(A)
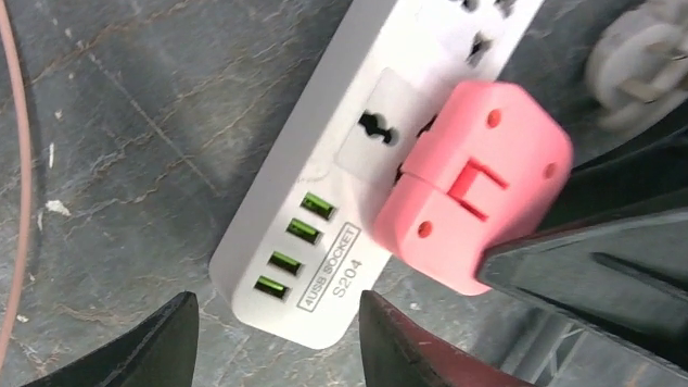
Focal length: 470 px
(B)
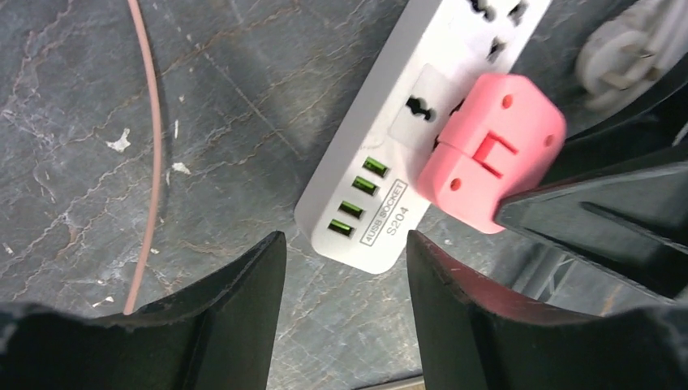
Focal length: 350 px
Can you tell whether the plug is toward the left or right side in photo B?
right
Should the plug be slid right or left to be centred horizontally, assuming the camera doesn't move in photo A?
left
